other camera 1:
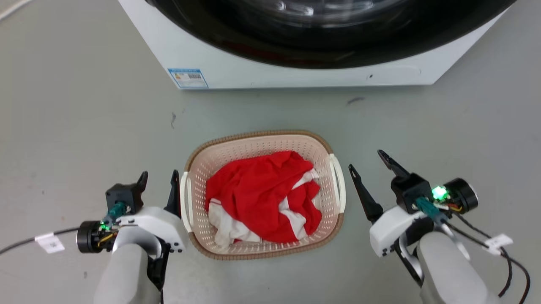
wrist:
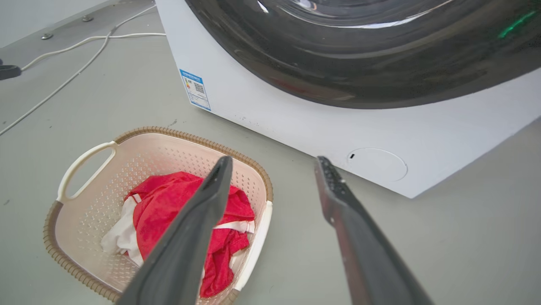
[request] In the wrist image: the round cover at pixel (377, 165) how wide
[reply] Roughly 0.120 m.
